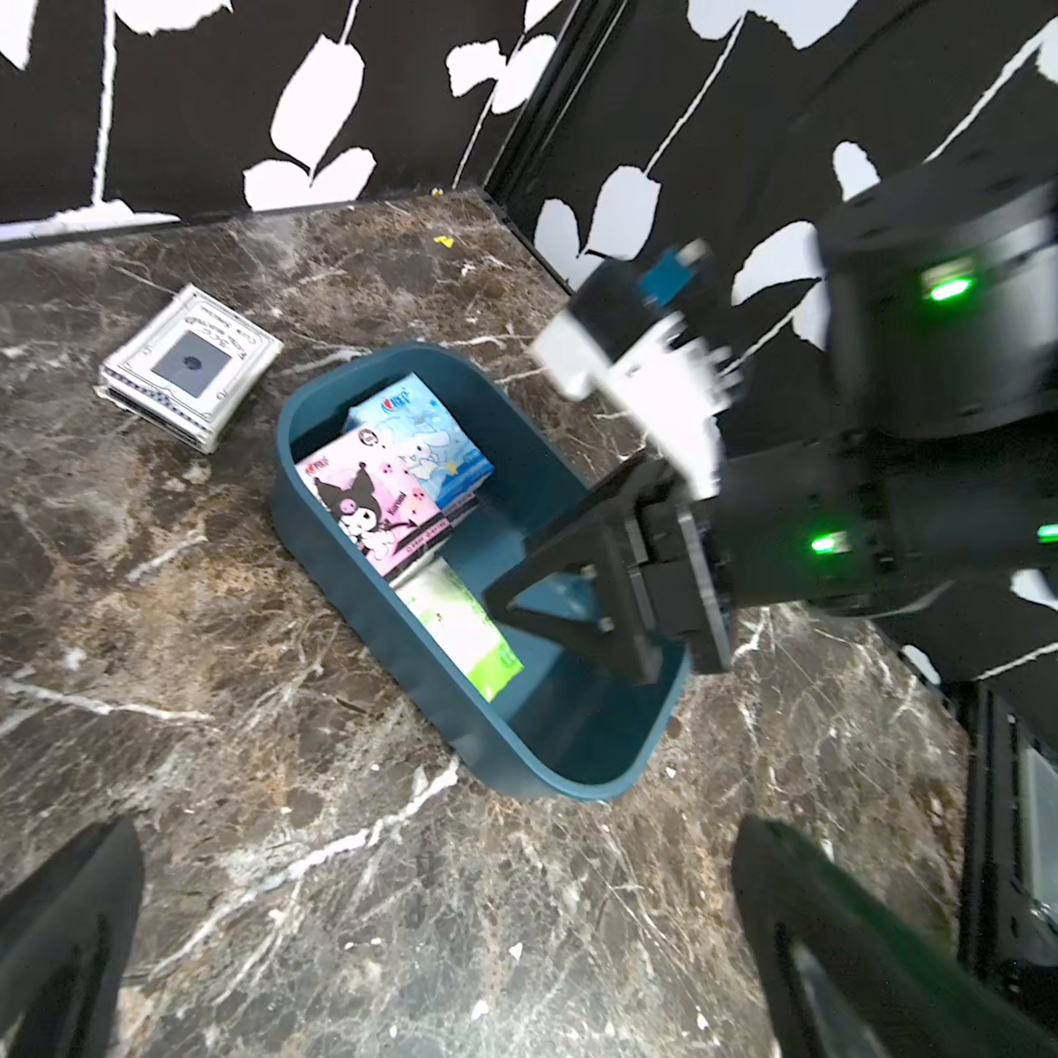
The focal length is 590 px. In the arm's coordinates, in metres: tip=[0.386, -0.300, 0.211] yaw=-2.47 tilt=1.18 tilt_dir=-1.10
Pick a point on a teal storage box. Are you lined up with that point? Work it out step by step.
Teal storage box: at (565, 736)
Going straight down, the gripper lands at: (236, 944)
Error right in the image ≈ 0.167 m
Error up in the image ≈ 0.099 m
Image right, in the arm's axes = (cos(yaw), sin(yaw)) = (cos(-2.47), sin(-2.47)) = (-0.783, -0.622)
Image up, in the arm's axes = (-sin(yaw), cos(yaw)) = (0.622, -0.783)
Move = error right · image right + error up · image up = 0.167 · (-0.783, -0.622) + 0.099 · (0.622, -0.783) = (-0.069, -0.181) m
Target = tip + move = (0.386, -0.300) + (-0.069, -0.181) = (0.317, -0.481) m
Distance to move = √((-0.069)² + (-0.181)²) = 0.194 m
Lined up (within 0.02 m)? 0.194 ≥ 0.02, so no
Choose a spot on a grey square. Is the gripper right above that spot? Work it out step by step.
Grey square: at (195, 361)
Going straight down, the gripper lands at: (236, 944)
Error right in the image ≈ -0.083 m
Error up in the image ≈ 0.255 m
Image right, in the arm's axes = (cos(yaw), sin(yaw)) = (cos(-2.47), sin(-2.47)) = (-0.783, -0.622)
Image up, in the arm's axes = (-sin(yaw), cos(yaw)) = (0.622, -0.783)
Move = error right · image right + error up · image up = -0.083 · (-0.783, -0.622) + 0.255 · (0.622, -0.783) = (0.224, -0.148) m
Target = tip + move = (0.386, -0.300) + (0.224, -0.148) = (0.610, -0.448) m
Distance to move = √(0.224² + (-0.148)²) = 0.268 m
Lined up (within 0.02 m)? 0.268 ≥ 0.02, so no
